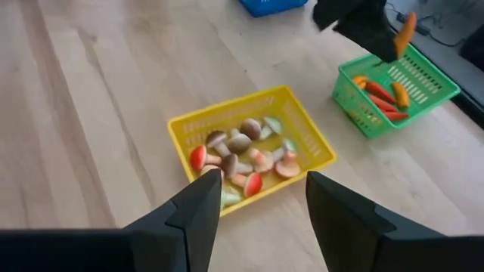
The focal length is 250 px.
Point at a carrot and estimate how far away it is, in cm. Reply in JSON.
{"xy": [373, 88], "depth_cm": 38.3}
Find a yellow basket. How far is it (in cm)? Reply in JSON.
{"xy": [274, 103], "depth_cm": 31.1}
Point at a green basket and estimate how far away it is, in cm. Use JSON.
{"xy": [431, 88], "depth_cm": 37.1}
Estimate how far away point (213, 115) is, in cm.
27.8
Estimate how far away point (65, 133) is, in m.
0.29
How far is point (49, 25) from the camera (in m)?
0.37
